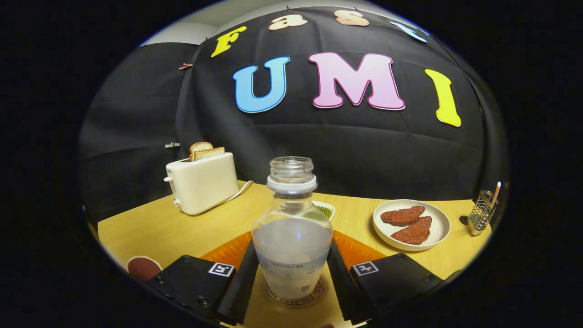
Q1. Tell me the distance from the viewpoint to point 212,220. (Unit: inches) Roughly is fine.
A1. 13in.

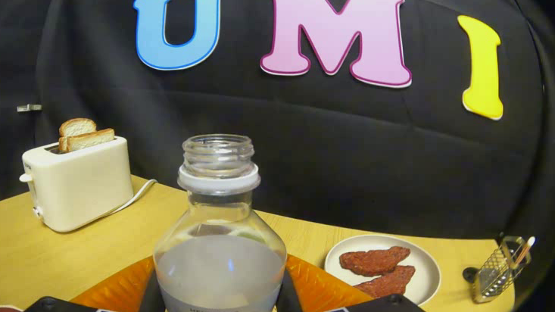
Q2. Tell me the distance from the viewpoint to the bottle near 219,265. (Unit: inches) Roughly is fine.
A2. 3in.

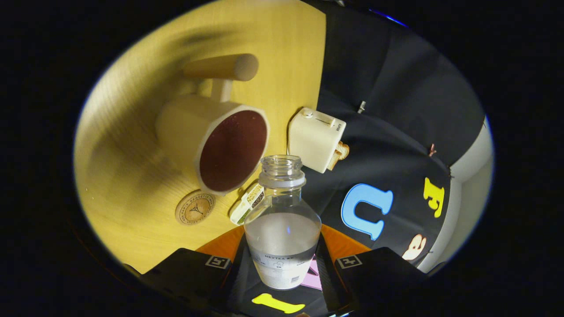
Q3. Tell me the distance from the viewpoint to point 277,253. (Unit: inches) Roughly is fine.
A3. 3in.

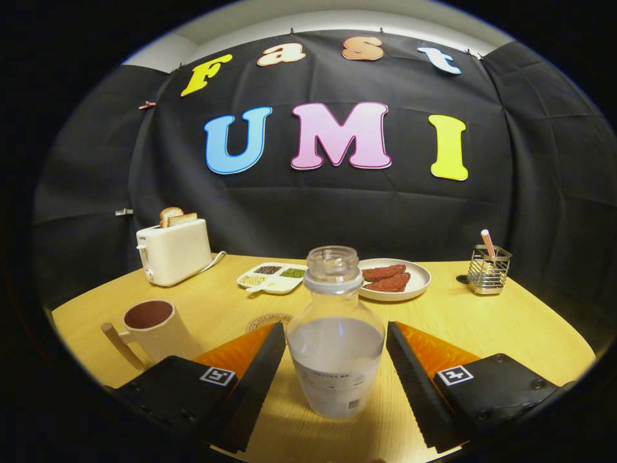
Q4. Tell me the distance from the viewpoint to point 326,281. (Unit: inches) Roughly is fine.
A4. 4in.

